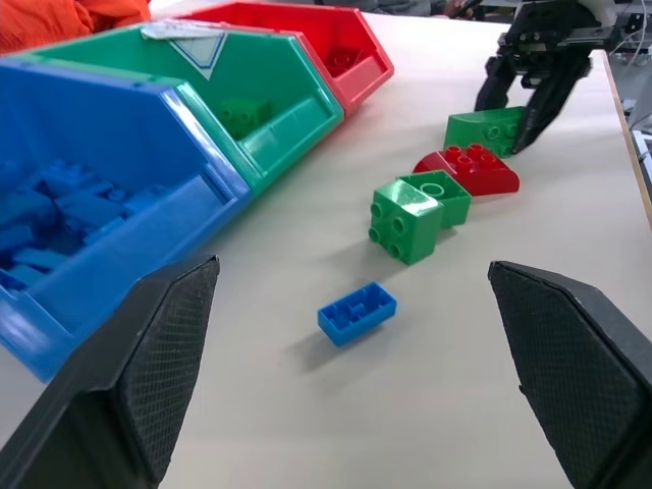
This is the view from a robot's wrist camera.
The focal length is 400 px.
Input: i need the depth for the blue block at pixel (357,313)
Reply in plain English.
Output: 17.2 cm.
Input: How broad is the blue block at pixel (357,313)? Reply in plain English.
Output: It's about 1.8 cm across.
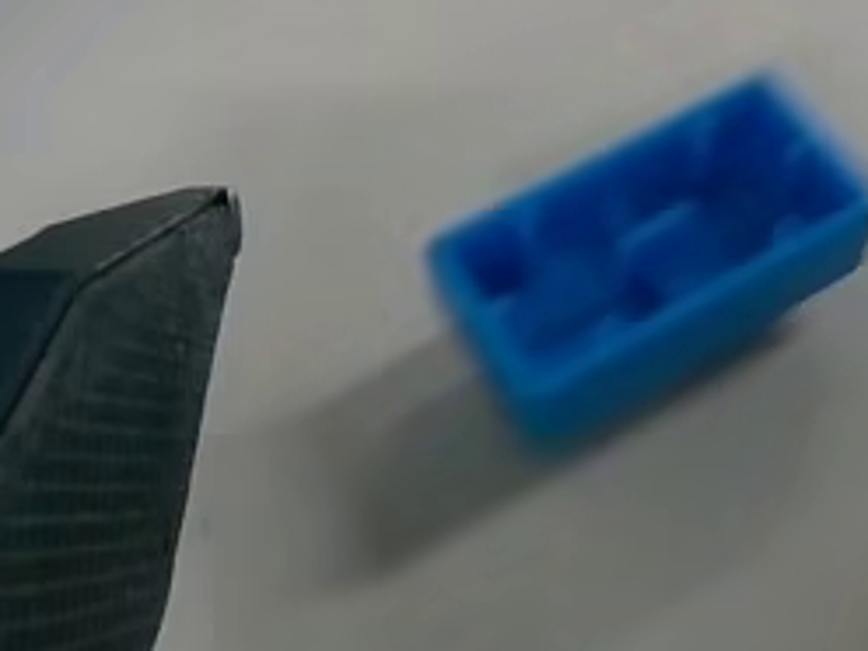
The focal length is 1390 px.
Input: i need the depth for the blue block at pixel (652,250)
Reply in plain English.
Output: 11.2 cm.
